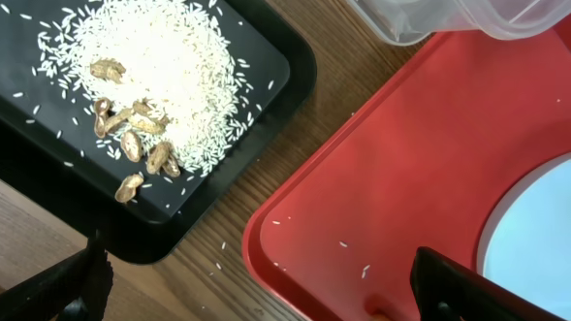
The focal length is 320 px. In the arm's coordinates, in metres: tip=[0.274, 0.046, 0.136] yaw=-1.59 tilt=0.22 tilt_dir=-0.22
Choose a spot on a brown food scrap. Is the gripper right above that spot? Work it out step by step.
Brown food scrap: at (130, 141)
Going straight down, the gripper lands at: (251, 158)
Gap right in the picture ~ -0.087 m
Gap up in the picture ~ 0.009 m
Picture right, in the arm's axes = (cos(yaw), sin(yaw)) = (cos(-1.59), sin(-1.59)) = (-0.019, -1.000)
Picture up, in the arm's axes = (-sin(yaw), cos(yaw)) = (1.000, -0.019)
Move = gap right * picture right + gap up * picture up = -0.087 * (-0.019, -1.000) + 0.009 * (1.000, -0.019) = (0.011, 0.087) m
New position = tip + move = (0.274, 0.046) + (0.011, 0.087) = (0.285, 0.133) m
Length of the move = sqrt(0.011**2 + 0.087**2) = 0.088 m
Lined up (within 0.02 m)? 0.088 >= 0.02, so no
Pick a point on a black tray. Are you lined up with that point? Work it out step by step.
Black tray: at (20, 152)
Going straight down, the gripper lands at: (251, 158)
Gap right in the picture ~ -0.163 m
Gap up in the picture ~ 0.002 m
Picture right, in the arm's axes = (cos(yaw), sin(yaw)) = (cos(-1.59), sin(-1.59)) = (-0.019, -1.000)
Picture up, in the arm's axes = (-sin(yaw), cos(yaw)) = (1.000, -0.019)
Move = gap right * picture right + gap up * picture up = -0.163 * (-0.019, -1.000) + 0.002 * (1.000, -0.019) = (0.005, 0.163) m
New position = tip + move = (0.274, 0.046) + (0.005, 0.163) = (0.279, 0.209) m
Length of the move = sqrt(0.005**2 + 0.163**2) = 0.163 m
Lined up (within 0.02 m)? 0.163 >= 0.02, so no
